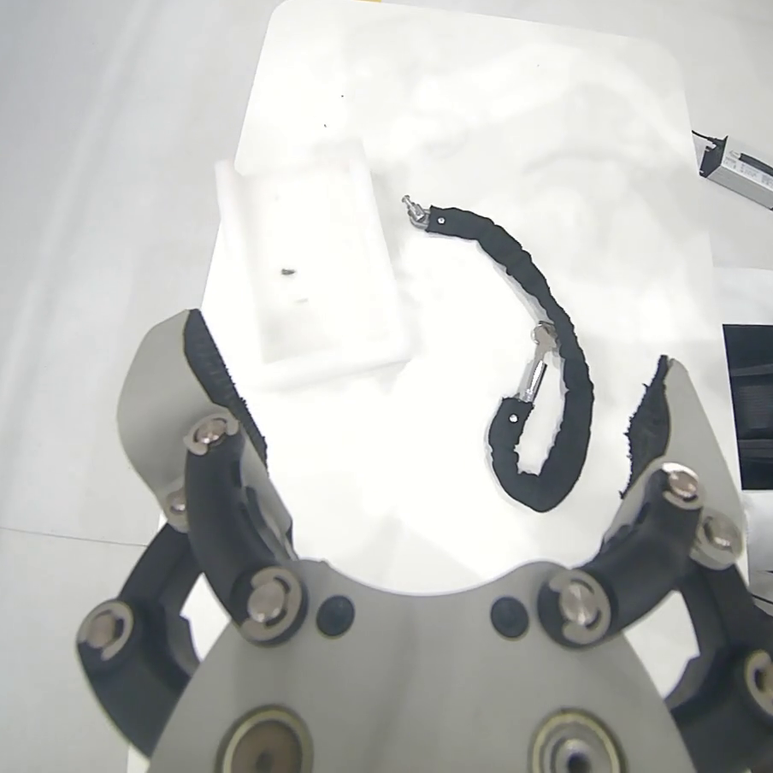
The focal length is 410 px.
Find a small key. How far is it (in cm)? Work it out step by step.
Position in the image: (544, 335)
Opposite edges: (532, 402), (548, 321)
Apparent size = sqrt((548 - 532)^2 + (402 - 321)^2) = 83 px
True size ≈ 9.2 cm
Depth = focal length * true size / apparent size = 410 * 9.2 / 83 = 45.4 cm
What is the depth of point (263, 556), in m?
0.069
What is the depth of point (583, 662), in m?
0.054
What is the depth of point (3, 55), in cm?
126.8
